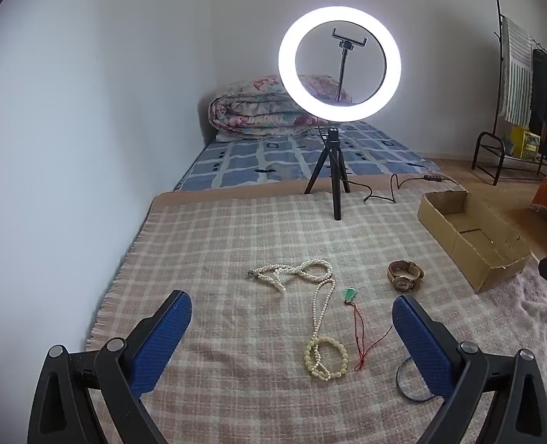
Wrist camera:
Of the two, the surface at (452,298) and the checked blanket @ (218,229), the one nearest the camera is the surface at (452,298).
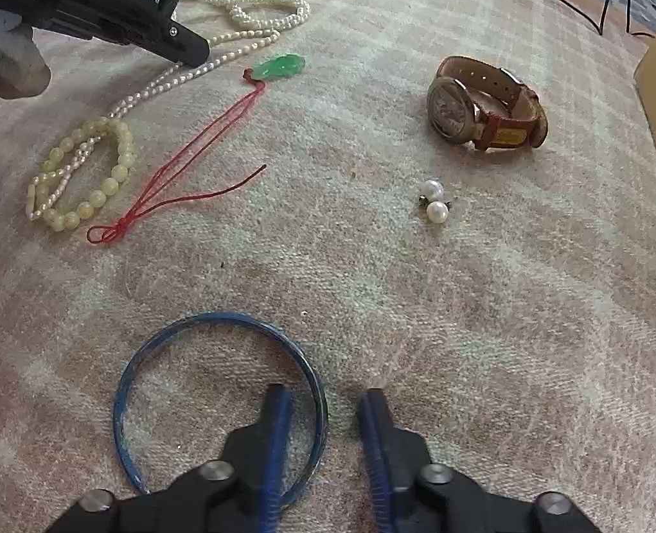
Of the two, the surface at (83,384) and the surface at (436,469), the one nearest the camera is the surface at (436,469).
